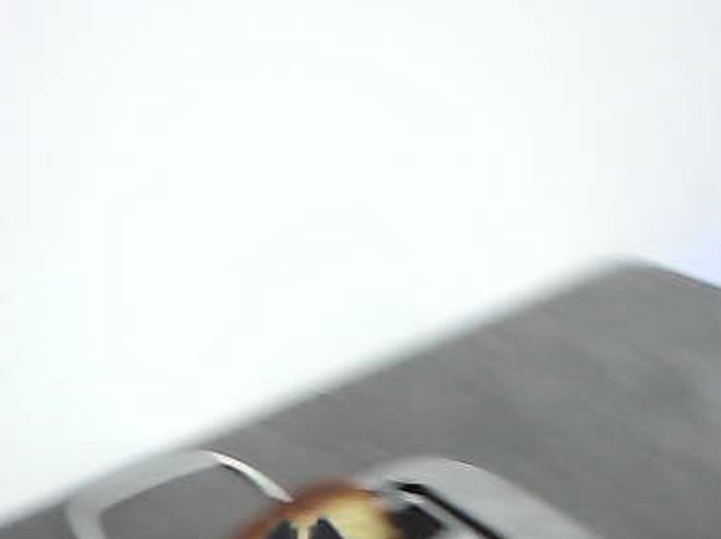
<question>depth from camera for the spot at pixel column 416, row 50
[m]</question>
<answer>about 0.918m</answer>
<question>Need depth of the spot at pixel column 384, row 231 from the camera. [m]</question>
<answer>about 0.963m</answer>
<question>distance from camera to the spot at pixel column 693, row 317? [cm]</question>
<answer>about 109.8cm</answer>
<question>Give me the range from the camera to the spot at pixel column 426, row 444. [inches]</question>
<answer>about 33.6in</answer>
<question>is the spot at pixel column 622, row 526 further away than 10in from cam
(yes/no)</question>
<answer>yes</answer>
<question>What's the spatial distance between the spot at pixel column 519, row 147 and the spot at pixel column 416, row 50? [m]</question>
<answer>about 0.211m</answer>
